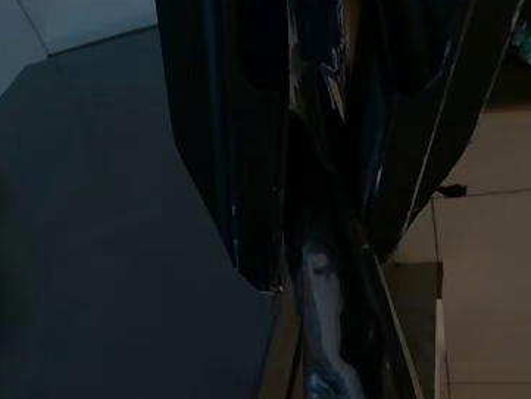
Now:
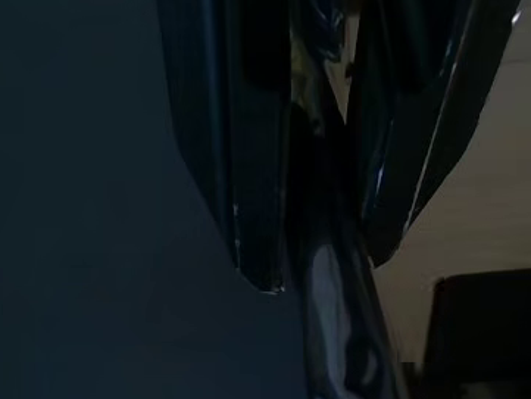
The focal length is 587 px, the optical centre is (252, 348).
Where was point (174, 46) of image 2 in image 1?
on the gripper
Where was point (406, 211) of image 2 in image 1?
on the gripper
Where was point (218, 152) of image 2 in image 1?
on the gripper
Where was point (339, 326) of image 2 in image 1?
moved
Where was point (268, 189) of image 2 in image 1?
on the gripper
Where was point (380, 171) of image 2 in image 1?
on the gripper
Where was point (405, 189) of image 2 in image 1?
on the gripper
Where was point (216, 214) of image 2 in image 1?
on the gripper
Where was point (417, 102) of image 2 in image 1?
on the gripper
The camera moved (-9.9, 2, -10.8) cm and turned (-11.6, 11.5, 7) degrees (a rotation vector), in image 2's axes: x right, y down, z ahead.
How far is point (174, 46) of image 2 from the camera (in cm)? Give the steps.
Same point in image 1: it moves with the camera, so can't triangulate
Depth by eye ≈ 6.7 cm
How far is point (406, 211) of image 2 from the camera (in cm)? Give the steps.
Same point in image 1: it moves with the camera, so can't triangulate
Depth by eye ≈ 8.9 cm
